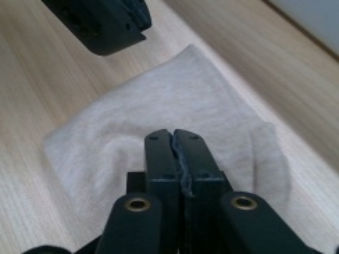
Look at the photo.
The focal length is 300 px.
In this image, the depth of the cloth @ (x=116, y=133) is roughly 12.8 centimetres.
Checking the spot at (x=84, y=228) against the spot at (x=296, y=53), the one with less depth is the spot at (x=84, y=228).
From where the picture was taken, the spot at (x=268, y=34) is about 17.1 centimetres away.
